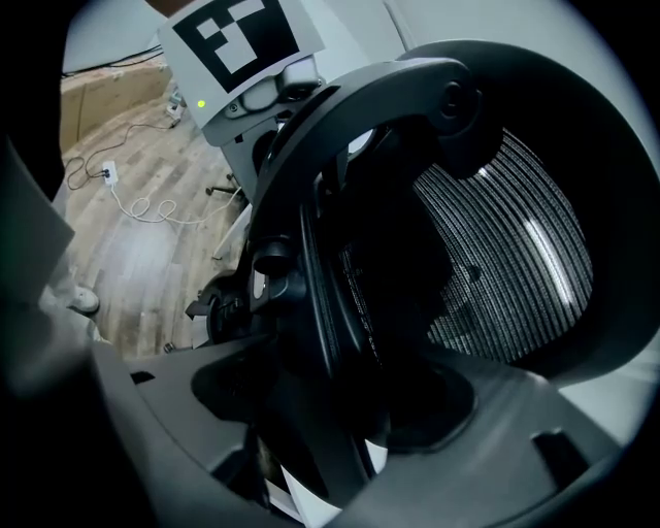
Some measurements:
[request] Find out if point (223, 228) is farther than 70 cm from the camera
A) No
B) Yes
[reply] B
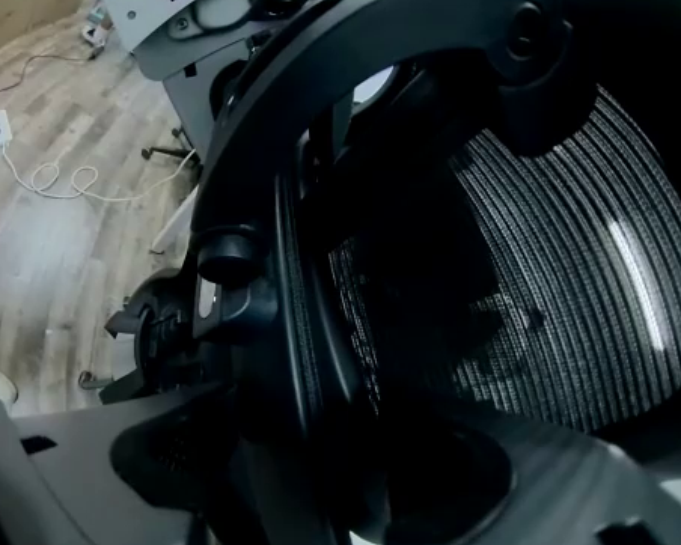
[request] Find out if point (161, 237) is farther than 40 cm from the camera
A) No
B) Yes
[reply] B
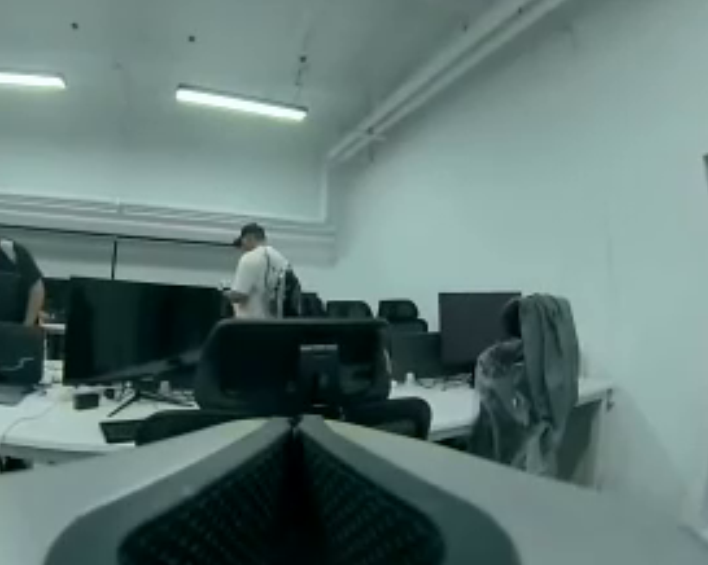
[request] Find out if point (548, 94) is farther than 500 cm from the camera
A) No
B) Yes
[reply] A
